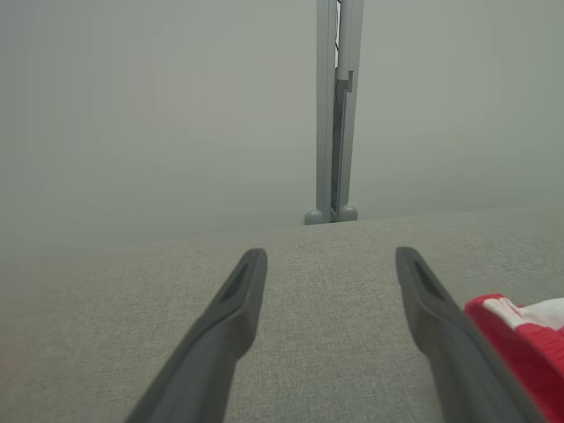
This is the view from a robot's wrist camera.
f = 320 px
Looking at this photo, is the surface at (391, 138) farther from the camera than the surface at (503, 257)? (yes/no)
yes
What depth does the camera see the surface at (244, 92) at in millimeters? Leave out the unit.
566
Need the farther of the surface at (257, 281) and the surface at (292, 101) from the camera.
surface at (292, 101)
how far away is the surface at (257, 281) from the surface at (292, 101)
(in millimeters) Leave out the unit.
528
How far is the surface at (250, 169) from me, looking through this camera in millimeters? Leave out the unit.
630
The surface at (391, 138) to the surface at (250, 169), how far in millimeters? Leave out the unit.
279
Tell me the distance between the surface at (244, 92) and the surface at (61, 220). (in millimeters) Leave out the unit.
412
